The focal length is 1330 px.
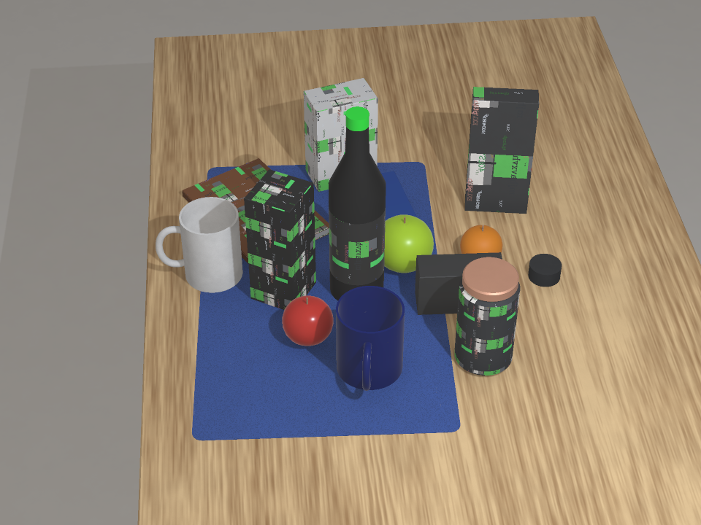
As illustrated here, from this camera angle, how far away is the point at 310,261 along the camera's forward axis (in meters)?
1.845

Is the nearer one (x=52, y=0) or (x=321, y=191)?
(x=321, y=191)

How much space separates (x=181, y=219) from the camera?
5.997ft

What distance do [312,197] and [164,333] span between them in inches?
10.84

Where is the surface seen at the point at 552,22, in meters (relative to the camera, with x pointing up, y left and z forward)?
(0.434, -0.364, 2.405)

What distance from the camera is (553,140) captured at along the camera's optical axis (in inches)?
84.30

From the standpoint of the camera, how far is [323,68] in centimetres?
229.4

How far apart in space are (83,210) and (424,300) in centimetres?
134.3

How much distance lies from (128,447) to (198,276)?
70.3 cm

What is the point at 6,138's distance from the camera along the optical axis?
3160 millimetres

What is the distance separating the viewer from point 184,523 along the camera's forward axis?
1.580 m

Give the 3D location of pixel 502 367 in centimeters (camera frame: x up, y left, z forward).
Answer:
(-13.7, -20.0, 174.9)

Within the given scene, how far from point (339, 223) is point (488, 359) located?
10.41 inches

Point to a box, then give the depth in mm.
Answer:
(280, 238), 1761 mm

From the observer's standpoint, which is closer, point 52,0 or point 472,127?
point 472,127

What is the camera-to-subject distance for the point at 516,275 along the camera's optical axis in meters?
1.681

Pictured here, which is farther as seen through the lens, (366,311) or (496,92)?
(496,92)

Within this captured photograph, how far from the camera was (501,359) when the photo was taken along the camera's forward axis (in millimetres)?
1736
